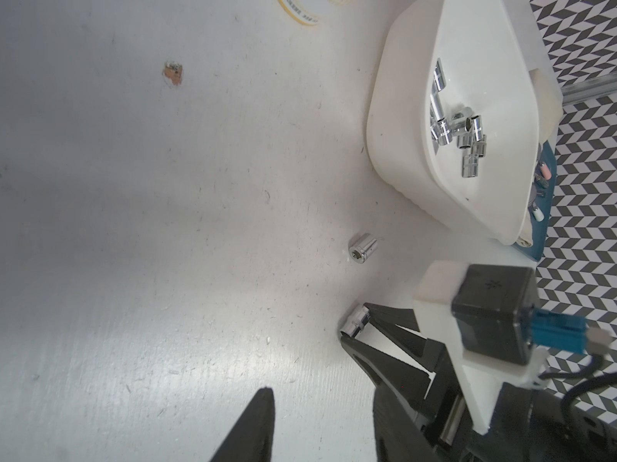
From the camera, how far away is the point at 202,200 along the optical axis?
0.517ft

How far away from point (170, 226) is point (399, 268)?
23.2 centimetres

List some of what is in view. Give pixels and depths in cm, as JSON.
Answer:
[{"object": "storage box", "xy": [400, 119], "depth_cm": 19.3}]

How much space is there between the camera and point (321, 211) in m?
0.214

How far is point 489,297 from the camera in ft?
0.370

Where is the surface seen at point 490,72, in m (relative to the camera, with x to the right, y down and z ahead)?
(0.198, -0.162, 0.292)

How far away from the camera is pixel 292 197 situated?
0.647 feet

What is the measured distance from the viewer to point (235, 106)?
0.551ft

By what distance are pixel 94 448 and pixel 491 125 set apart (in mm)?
485

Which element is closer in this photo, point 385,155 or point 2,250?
point 2,250

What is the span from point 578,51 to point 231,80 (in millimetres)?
795

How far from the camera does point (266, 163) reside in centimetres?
18.3

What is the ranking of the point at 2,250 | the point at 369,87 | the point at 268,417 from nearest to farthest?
the point at 268,417 < the point at 2,250 < the point at 369,87

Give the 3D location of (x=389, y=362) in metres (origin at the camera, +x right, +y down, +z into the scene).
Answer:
(0.059, 0.090, 0.186)

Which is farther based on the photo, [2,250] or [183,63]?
[183,63]

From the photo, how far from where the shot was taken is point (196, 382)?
0.523ft

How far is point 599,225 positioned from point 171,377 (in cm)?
89.2

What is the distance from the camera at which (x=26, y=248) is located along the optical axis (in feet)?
0.372
